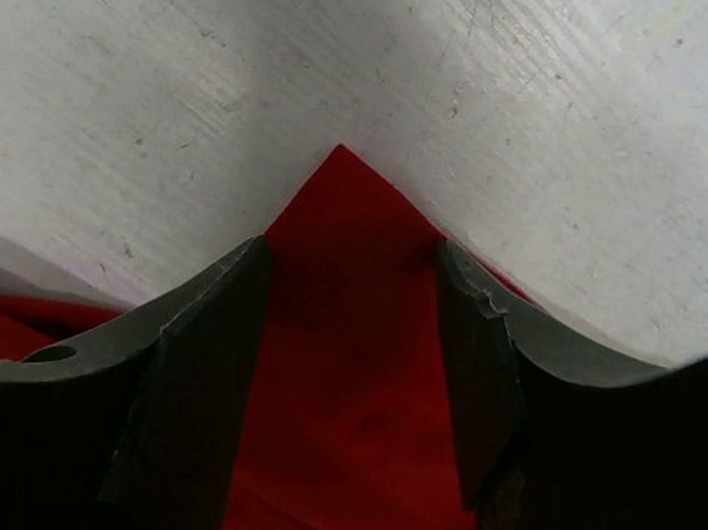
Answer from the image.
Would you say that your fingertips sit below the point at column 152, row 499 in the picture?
No.

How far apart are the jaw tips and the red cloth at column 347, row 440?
2.4 in.

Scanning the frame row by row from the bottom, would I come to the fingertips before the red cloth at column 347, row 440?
No.

